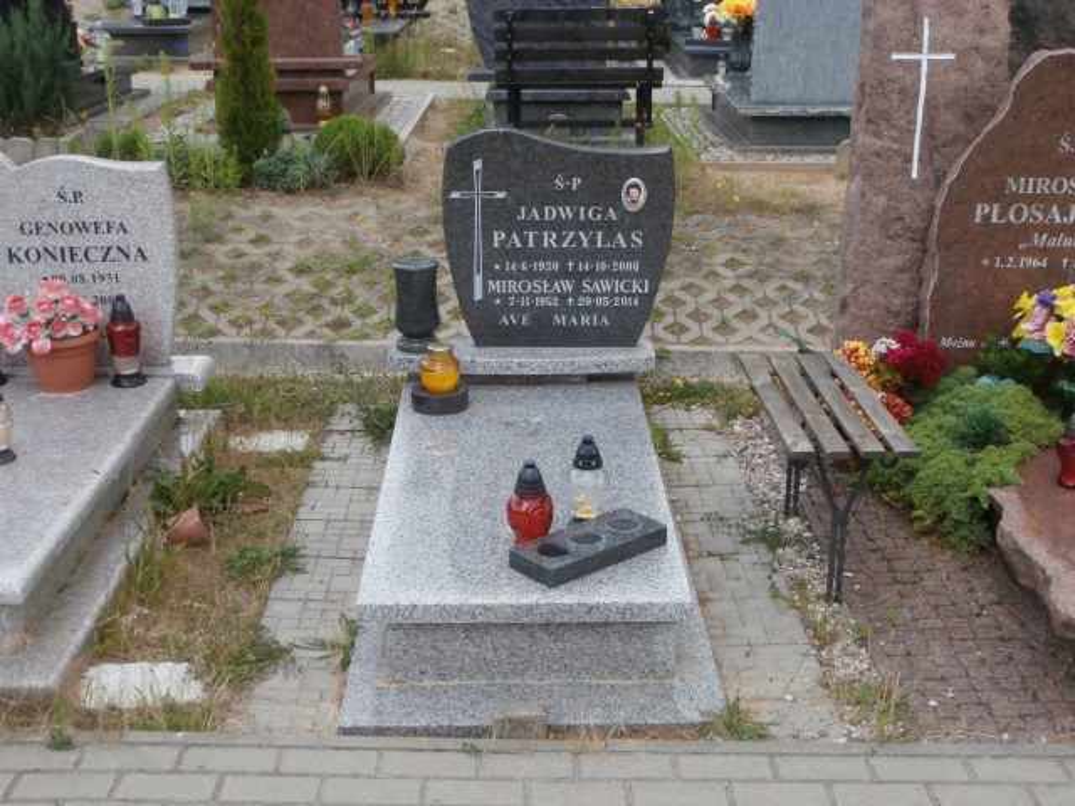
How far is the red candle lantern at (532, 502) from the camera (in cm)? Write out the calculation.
Edges: (522, 464), (544, 536)
Real span ≈ 17.5 cm
Apparent span = √((544 − 522)² + (536 − 464)²) = 75 px
Focal length ≈ 1460 px
Distance = focal length × real span ÷ apparent span = 1460 × 17.5 ÷ 75 = 340.7 cm
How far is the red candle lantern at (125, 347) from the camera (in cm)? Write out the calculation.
Edges: (119, 294), (129, 388)
Real span ≈ 29.8 cm
Apparent span = √((129 − 119)² + (388 − 294)²) = 95 px
Distance = focal length × real span ÷ apparent span = 1460 × 29.8 ÷ 95 = 458.0 cm
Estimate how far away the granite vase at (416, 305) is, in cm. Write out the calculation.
Edges: (415, 256), (417, 354)
Real span ≈ 30.0 cm
Apparent span = √((417 − 415)² + (354 − 256)²) = 98 px
Distance = focal length × real span ÷ apparent span = 1460 × 30.0 ÷ 98 = 446.9 cm
